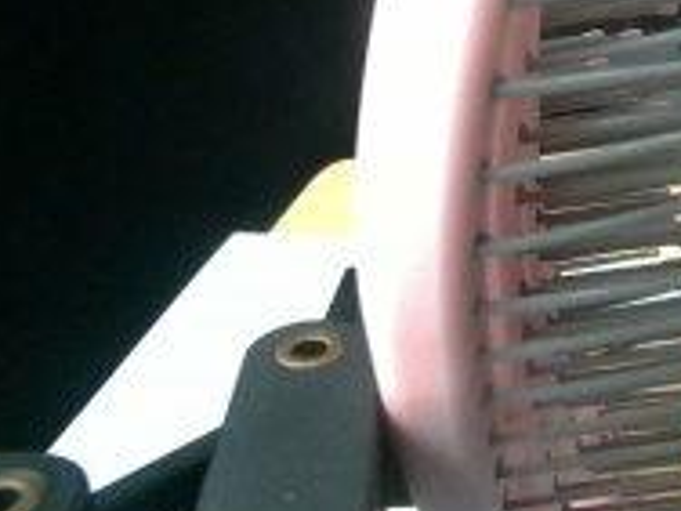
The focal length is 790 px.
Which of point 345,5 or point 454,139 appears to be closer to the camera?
point 454,139

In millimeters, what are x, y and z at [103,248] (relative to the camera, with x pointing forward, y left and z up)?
(1251, 335, 15)

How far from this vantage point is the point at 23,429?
1.216 m

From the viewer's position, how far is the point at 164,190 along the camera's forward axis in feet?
4.257

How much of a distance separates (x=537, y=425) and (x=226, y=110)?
1.308 m

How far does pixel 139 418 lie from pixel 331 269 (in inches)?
5.37

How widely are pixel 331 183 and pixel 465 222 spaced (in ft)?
1.785

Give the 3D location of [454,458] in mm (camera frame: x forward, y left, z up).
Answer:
(71, -10, -18)

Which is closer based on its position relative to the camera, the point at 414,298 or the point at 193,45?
the point at 414,298

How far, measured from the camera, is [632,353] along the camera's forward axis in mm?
72

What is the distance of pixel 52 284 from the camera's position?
1.214 metres

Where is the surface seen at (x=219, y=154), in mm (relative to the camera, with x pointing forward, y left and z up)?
(1346, 189, 168)

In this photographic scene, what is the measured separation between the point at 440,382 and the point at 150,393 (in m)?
0.458

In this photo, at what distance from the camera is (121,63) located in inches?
48.41

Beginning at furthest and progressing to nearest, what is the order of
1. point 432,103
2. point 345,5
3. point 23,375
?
point 345,5, point 23,375, point 432,103

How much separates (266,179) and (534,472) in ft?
4.423

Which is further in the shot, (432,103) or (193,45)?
(193,45)

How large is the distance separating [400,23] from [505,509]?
4.6 centimetres

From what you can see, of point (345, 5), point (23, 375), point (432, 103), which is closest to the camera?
point (432, 103)

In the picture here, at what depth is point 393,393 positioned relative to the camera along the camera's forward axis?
0.070 meters

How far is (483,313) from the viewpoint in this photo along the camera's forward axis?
6.6 centimetres

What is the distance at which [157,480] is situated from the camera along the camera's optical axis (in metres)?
0.072

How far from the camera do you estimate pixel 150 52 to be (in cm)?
125.1
